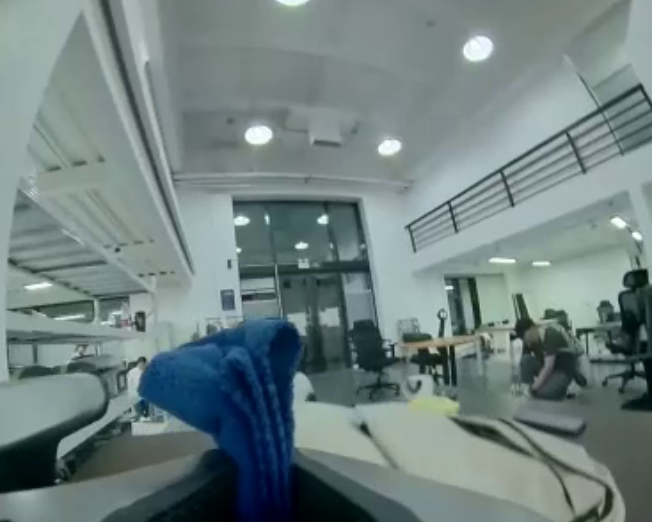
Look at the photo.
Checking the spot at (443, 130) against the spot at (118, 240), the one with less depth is the spot at (118, 240).
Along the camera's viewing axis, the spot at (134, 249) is 3.49 m out.
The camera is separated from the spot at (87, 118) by 1.15 m.
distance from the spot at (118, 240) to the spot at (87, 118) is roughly 2.54 m
